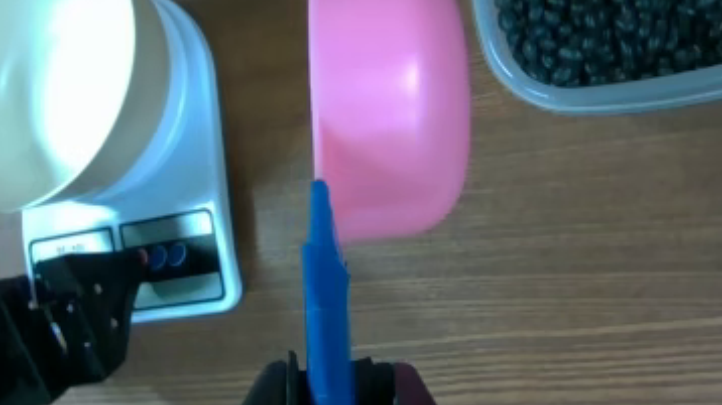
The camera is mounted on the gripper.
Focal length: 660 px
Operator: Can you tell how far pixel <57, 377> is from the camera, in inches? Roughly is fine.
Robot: That's 13 in.
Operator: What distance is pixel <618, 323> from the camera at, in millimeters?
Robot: Its depth is about 339 mm.
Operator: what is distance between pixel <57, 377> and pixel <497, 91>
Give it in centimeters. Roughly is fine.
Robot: It comes to 28 cm.
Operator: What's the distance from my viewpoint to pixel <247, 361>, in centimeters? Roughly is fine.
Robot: I'd estimate 40 cm.
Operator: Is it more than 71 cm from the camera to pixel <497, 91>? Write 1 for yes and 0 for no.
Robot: 0
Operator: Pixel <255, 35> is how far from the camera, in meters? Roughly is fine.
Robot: Maybe 0.41 m.
